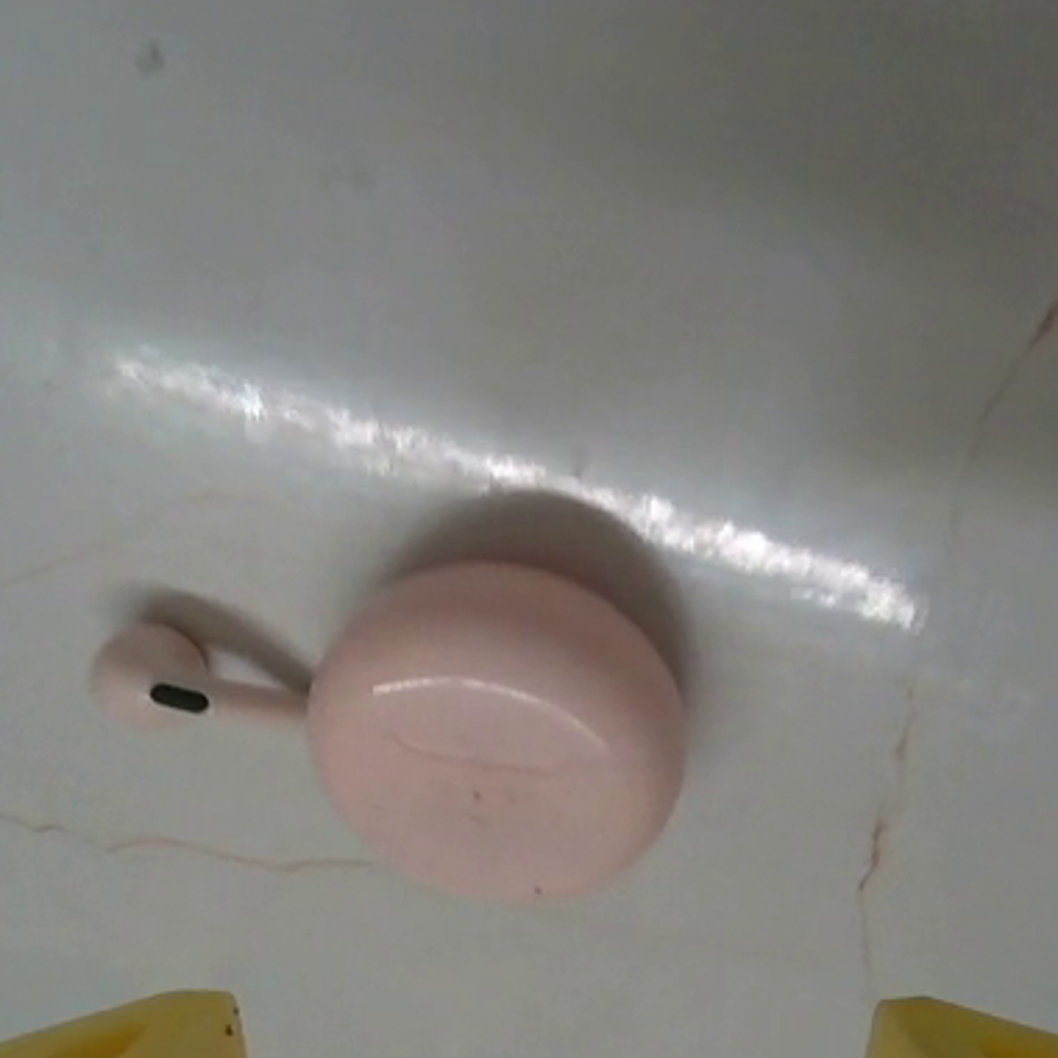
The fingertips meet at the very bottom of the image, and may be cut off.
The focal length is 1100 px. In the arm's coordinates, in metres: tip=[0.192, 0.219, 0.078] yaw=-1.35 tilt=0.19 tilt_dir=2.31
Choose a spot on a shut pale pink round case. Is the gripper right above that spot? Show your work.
Shut pale pink round case: at (496, 728)
Going straight down, the gripper lands at: (615, 743)
Gap right in the image ~ -0.015 m
Gap up in the image ~ 0.001 m
Image right, in the arm's axes = (cos(yaw), sin(yaw)) = (cos(-1.35), sin(-1.35)) = (0.219, -0.976)
Image up, in the arm's axes = (-sin(yaw), cos(yaw)) = (0.976, 0.219)
Move = gap right * image right + gap up * image up = -0.015 * (0.219, -0.976) + 0.001 * (0.976, 0.219) = (-0.002, 0.015) m
New position = tip + move = (0.192, 0.219) + (-0.002, 0.015) = (0.190, 0.234) m
Length of the move = sqrt((-0.002)**2 + 0.015**2) = 0.015 m
Lined up (within 0.02 m)? 0.015 < 0.02, so yes
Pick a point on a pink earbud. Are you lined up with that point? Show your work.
Pink earbud: at (171, 680)
Going straight down, the gripper lands at: (615, 743)
Gap right in the image ~ -0.063 m
Gap up in the image ~ -0.004 m
Image right, in the arm's axes = (cos(yaw), sin(yaw)) = (cos(-1.35), sin(-1.35)) = (0.219, -0.976)
Image up, in the arm's axes = (-sin(yaw), cos(yaw)) = (0.976, 0.219)
Move = gap right * image right + gap up * image up = -0.063 * (0.219, -0.976) + (-0.004) * (0.976, 0.219) = (-0.018, 0.061) m
New position = tip + move = (0.192, 0.219) + (-0.018, 0.061) = (0.174, 0.280) m
Length of the move = sqrt((-0.018)**2 + 0.061**2) = 0.064 m
Lined up (within 0.02 m)? 0.064 >= 0.02, so no
